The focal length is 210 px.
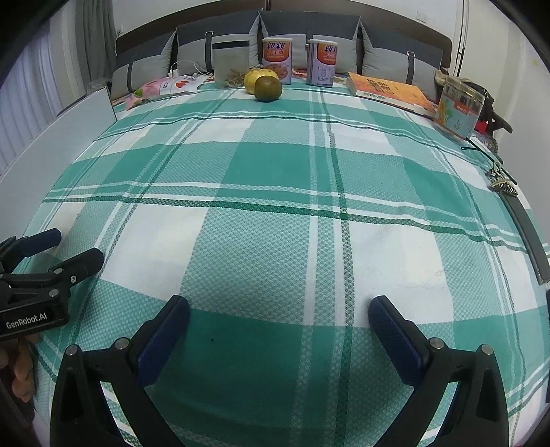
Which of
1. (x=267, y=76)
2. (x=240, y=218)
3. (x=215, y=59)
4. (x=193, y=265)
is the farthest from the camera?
(x=215, y=59)

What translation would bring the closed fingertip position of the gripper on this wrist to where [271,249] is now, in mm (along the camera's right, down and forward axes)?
(-5, -28, 1)

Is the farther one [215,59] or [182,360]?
[215,59]

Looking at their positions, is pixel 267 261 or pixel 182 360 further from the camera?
pixel 267 261

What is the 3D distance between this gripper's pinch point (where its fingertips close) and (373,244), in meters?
0.070

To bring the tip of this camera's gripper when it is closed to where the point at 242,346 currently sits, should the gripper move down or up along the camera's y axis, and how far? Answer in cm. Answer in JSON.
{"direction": "down", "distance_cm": 1.9}

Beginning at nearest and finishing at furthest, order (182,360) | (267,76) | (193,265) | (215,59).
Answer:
(182,360), (193,265), (267,76), (215,59)

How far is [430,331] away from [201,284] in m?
0.142

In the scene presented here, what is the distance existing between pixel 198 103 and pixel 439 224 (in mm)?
411

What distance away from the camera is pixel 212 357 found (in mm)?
91

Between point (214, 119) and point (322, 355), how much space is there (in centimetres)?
30.3

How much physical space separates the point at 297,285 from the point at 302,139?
0.168 metres

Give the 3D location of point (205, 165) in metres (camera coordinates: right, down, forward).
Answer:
(-0.070, -0.068, 0.187)

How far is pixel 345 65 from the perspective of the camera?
2.863 feet

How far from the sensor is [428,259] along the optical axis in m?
0.124

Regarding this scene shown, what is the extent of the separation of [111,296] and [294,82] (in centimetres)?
52.8

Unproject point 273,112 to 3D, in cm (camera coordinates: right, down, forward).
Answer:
(-0.7, -17.8, 26.7)

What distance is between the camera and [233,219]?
14.6 cm

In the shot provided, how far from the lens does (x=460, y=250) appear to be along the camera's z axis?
12.6cm

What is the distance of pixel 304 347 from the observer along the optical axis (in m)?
0.096

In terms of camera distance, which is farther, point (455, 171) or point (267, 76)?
point (267, 76)

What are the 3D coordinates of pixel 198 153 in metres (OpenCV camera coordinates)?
(-0.084, -0.087, 0.200)

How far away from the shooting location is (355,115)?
0.905 feet

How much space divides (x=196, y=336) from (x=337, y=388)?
0.077 meters

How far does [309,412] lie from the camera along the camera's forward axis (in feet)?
0.244

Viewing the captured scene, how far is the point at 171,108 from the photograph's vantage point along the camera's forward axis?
318 millimetres

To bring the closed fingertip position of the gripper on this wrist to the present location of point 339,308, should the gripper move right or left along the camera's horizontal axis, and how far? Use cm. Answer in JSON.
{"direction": "right", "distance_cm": 3.2}
